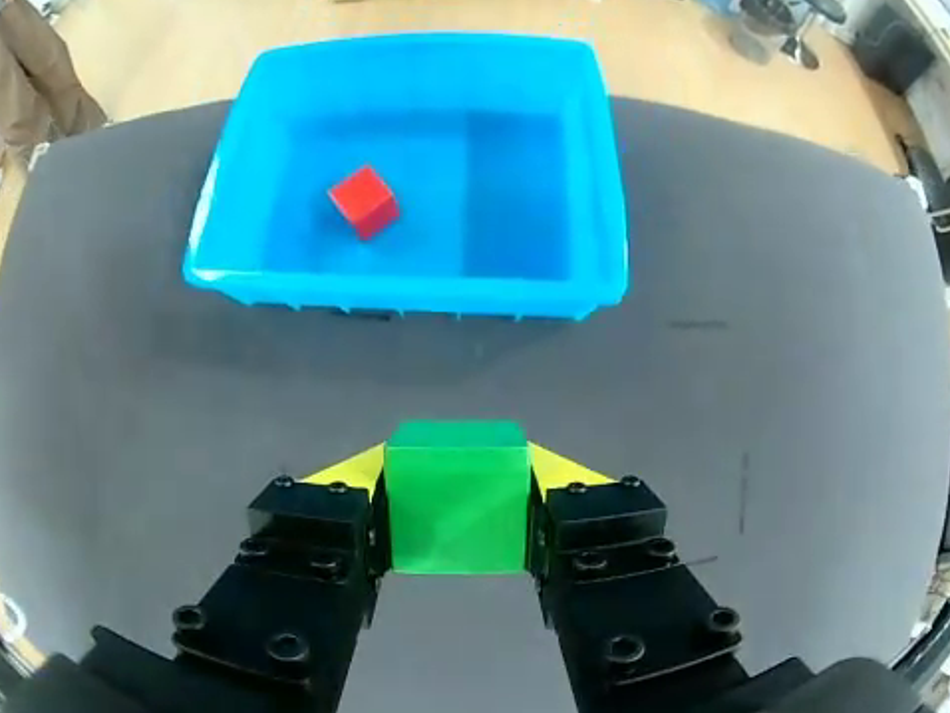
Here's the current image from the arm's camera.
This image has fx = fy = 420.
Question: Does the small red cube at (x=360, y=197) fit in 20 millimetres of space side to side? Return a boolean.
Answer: false

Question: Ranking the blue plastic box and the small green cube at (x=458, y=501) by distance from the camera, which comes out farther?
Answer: the blue plastic box

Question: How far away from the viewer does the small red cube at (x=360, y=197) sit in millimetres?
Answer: approx. 237 millimetres

